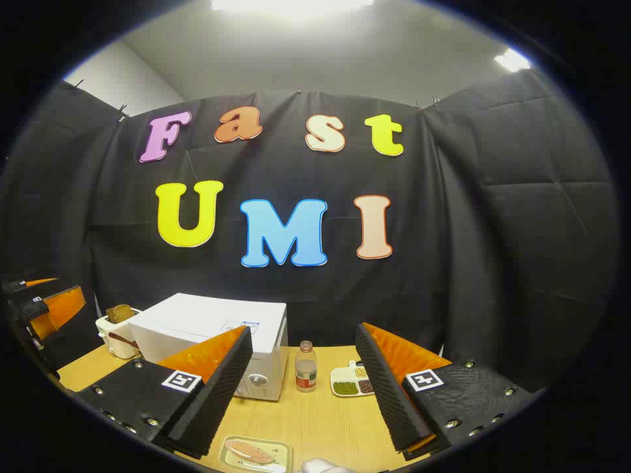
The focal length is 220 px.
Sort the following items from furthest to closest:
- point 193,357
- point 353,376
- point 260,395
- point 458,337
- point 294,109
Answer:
1. point 294,109
2. point 458,337
3. point 353,376
4. point 260,395
5. point 193,357

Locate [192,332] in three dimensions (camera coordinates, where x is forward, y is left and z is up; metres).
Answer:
(0.386, 0.286, -0.256)

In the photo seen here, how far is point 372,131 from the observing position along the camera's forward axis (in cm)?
91.7

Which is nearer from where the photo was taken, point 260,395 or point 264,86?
point 260,395

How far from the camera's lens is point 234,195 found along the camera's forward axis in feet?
2.696

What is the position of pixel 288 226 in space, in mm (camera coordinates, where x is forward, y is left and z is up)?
(850, 110, 47)

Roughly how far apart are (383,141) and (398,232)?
0.519 meters

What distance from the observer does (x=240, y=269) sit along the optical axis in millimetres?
822

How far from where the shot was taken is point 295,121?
2.836 ft

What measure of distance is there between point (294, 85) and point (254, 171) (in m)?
0.702

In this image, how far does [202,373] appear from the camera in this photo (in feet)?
0.226

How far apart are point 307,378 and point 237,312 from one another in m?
0.289

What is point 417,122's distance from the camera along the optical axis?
3.088 feet

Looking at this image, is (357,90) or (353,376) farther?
(357,90)

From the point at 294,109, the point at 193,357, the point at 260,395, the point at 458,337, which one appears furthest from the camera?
the point at 294,109

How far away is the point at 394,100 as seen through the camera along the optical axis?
961mm

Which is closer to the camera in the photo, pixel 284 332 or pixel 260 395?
pixel 260 395

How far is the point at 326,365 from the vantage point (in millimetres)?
596

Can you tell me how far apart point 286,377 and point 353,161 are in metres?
1.001

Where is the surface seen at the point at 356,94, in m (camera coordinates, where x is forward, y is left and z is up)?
(0.952, -0.253, 0.943)

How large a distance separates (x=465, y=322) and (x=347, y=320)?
21.04 inches

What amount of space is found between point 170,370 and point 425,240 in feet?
3.356

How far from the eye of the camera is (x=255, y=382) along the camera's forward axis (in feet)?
1.204
